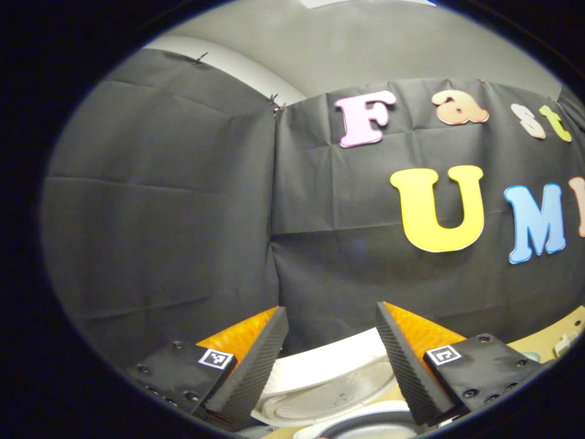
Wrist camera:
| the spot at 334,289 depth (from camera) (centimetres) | 67.5 |
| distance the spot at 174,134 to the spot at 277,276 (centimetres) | 77.6 |
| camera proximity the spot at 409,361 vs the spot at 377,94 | spot at 409,361 |
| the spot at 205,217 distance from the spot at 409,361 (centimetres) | 69.1 |
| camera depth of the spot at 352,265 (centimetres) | 65.6 |
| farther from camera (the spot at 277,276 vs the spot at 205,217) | spot at 277,276 |
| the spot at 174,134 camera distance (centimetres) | 54.1 |
